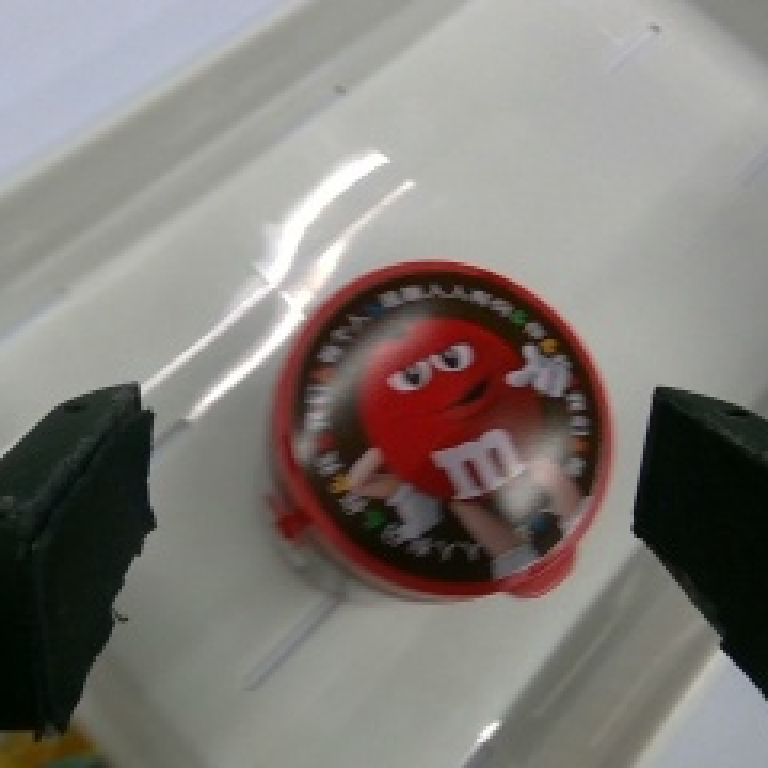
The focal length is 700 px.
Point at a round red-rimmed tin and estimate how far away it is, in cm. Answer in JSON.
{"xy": [443, 430], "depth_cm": 12.7}
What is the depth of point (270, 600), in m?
0.189
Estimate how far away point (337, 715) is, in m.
0.182
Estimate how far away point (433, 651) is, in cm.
19.0
